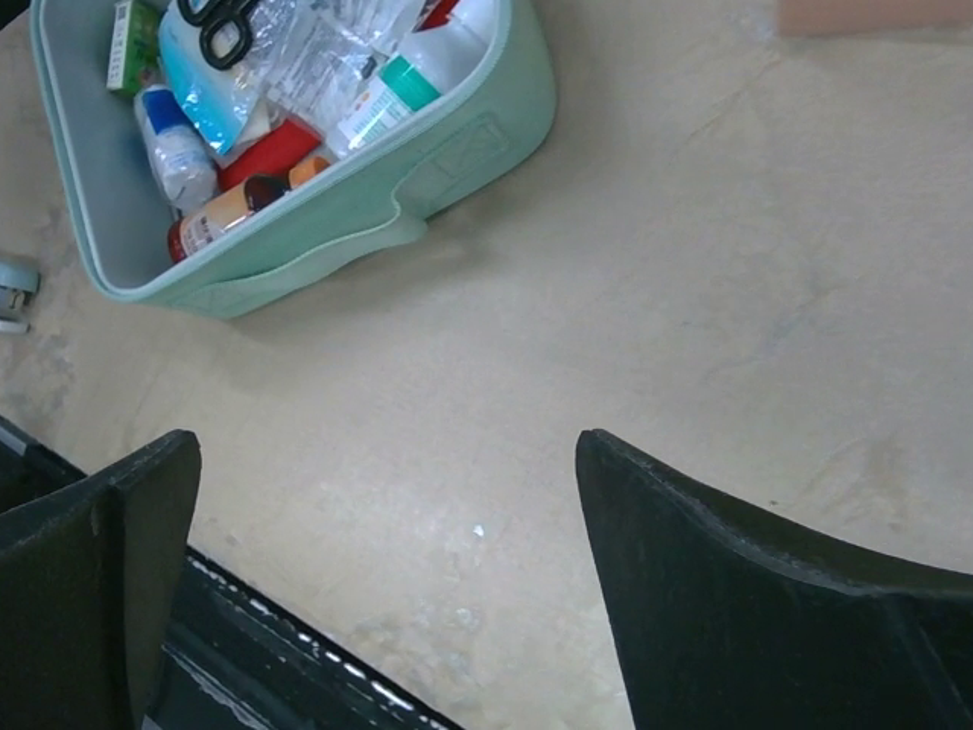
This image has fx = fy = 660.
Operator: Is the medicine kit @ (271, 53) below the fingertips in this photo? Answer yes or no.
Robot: No
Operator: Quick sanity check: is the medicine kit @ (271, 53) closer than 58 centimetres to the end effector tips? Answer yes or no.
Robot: Yes
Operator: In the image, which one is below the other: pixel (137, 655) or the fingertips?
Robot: Pixel (137, 655)
